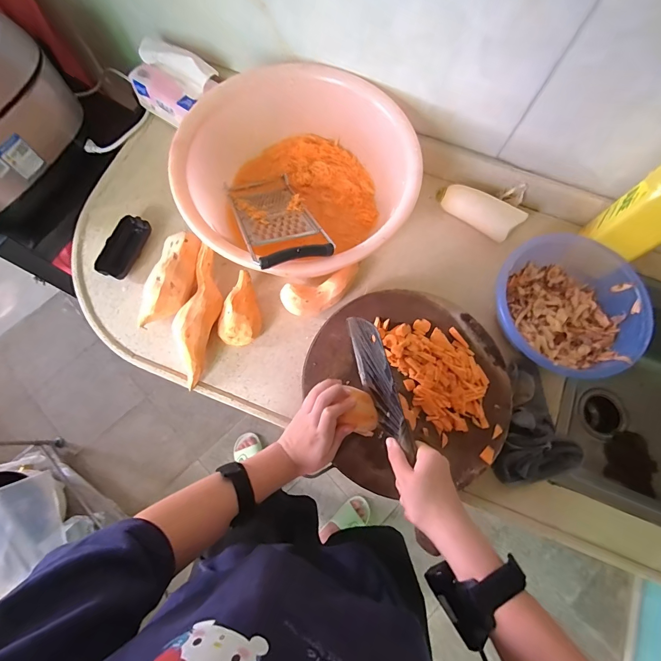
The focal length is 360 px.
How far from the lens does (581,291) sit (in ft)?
1.974

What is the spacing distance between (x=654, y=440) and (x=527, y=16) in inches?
34.07

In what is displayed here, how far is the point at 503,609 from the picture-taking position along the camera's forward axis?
11.69 inches

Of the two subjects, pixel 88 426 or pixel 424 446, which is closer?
pixel 424 446

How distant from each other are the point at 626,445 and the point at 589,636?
3.082ft

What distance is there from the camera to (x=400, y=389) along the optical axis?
1.725 feet

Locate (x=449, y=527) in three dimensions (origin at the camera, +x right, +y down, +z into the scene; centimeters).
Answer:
(11.5, 19.1, 34.7)

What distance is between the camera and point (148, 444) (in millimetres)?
1315

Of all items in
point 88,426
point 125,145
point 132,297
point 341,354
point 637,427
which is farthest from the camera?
point 88,426

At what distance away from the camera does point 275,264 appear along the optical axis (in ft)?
1.515

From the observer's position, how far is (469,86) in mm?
534

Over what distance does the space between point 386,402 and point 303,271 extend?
20.1 cm

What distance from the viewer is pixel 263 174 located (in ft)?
2.159

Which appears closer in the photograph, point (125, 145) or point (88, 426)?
point (125, 145)

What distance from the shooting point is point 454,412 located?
516 millimetres

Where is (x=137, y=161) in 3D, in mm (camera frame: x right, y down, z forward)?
(-355, -310, 661)

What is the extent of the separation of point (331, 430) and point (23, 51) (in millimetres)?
701

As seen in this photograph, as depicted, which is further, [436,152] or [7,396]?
[7,396]

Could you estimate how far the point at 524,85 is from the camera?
1.637ft

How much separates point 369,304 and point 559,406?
1.130 ft

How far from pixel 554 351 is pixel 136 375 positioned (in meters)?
1.290

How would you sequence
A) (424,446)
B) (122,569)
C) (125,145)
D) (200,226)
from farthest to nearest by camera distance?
(125,145) > (200,226) > (424,446) > (122,569)

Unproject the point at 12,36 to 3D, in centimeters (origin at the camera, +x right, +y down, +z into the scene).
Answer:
(-45.0, -41.5, 50.8)
